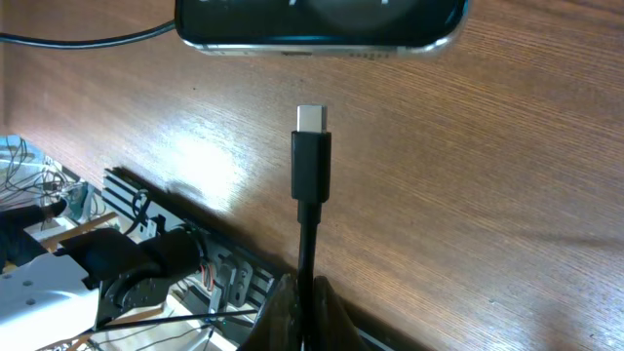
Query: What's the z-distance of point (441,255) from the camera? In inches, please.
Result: 11.9 in
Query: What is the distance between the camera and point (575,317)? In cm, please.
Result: 26.2 cm
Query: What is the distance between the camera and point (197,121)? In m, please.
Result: 0.412 m
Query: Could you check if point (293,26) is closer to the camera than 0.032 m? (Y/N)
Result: N
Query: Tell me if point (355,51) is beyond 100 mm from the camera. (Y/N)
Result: N
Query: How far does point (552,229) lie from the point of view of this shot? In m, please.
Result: 0.259 m
